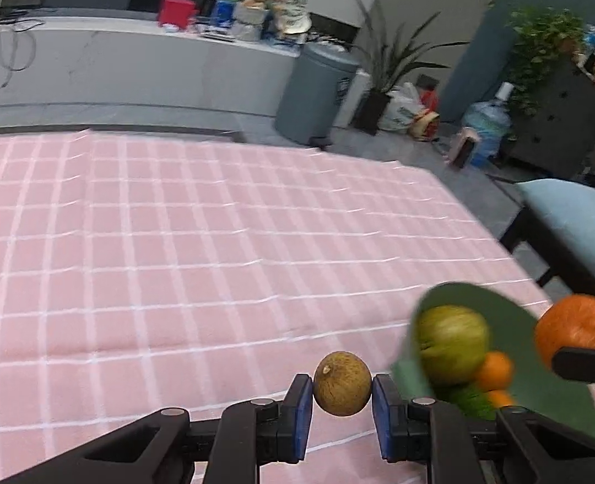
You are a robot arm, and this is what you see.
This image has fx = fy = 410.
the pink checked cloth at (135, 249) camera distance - 36.0 cm
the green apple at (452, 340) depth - 28.0 cm
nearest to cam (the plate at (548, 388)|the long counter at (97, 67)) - the plate
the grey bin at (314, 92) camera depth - 157.1 cm
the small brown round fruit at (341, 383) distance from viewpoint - 14.2 cm
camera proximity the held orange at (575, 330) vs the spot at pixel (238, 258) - the held orange at (575, 330)
